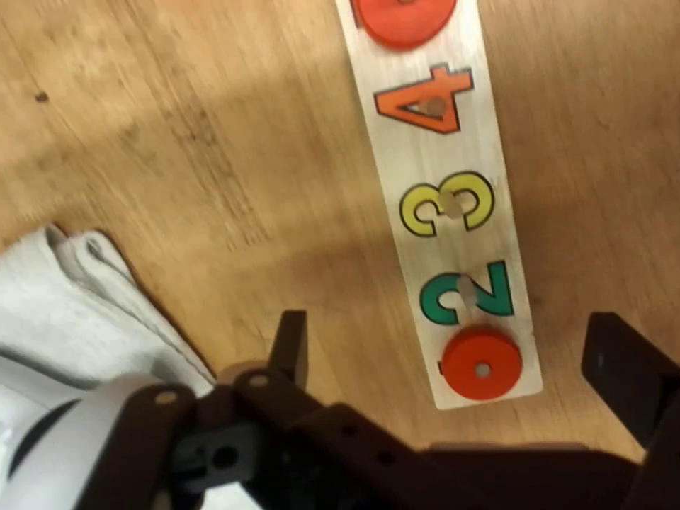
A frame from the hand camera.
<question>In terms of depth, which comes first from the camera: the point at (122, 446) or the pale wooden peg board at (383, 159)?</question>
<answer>the point at (122, 446)</answer>
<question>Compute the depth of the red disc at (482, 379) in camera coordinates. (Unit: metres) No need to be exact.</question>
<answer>~0.25 m</answer>
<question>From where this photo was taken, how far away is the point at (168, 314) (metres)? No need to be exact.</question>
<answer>~0.27 m</answer>
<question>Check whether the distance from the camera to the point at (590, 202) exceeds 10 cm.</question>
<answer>yes</answer>
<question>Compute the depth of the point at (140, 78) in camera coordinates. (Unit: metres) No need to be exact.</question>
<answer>~0.24 m</answer>
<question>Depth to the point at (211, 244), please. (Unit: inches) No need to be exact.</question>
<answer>~10 in</answer>
